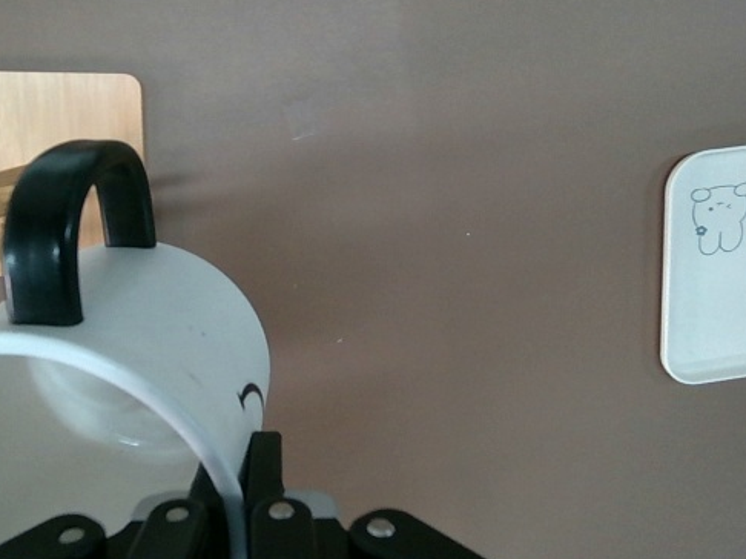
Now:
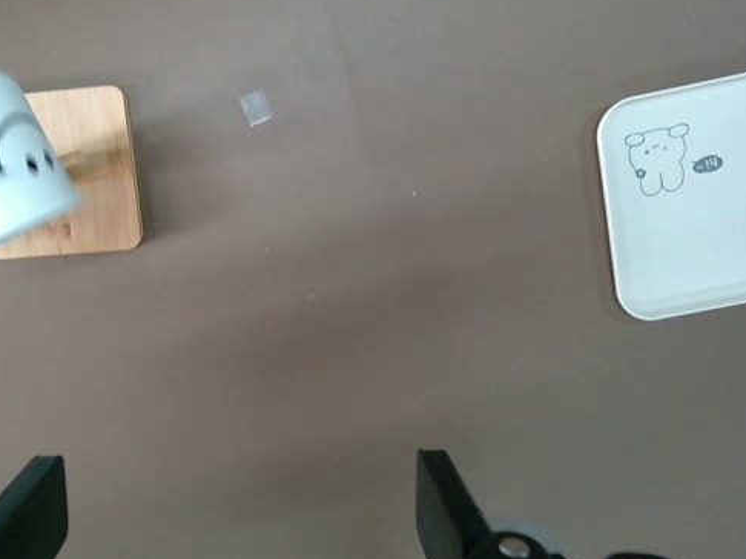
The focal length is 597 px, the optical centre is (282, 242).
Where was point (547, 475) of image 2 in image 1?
[565, 537]
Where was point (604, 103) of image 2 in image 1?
[676, 153]
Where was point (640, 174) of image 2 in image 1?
[701, 231]
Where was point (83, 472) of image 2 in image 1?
hidden
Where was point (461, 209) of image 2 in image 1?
[515, 255]
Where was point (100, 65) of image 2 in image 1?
[113, 45]
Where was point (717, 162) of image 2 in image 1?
out of view
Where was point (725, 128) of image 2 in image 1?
out of view
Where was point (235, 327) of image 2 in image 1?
hidden
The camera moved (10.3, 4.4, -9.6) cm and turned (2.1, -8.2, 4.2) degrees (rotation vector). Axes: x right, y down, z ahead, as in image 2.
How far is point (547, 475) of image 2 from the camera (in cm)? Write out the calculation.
In image 1: (565, 537)
Lens distortion: small
Corrected for the turn = (565, 537) rotated by (-2.1, 8.2, -4.2) degrees = (710, 565)
Shift in x = 710 − 547 = 163 px
Pixels from centre = 710 − 282 = 428 px
Depth = (focal length × move right − pixels from centre × move ahead) / shift = (597 × 10.3 − 428 × (-9.6)) / 163 = (6149.1 − (-4108.8)) / 163 = 10257.9 / 163 = 62.9 cm
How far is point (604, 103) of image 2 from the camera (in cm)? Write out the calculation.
In image 1: (676, 153)
Lens distortion: small
Corrected for the turn = (676, 153) rotated by (-2.1, 8.2, -4.2) degrees = (801, 131)
Shift in x = 801 − 604 = 197 px
Pixels from centre = 801 − 282 = 519 px
Depth = (focal length × move right − pixels from centre × move ahead) / shift = (597 × 10.3 − 519 × (-9.6)) / 197 = (6149.1 − (-4982.4)) / 197 = 11131.5 / 197 = 56.5 cm
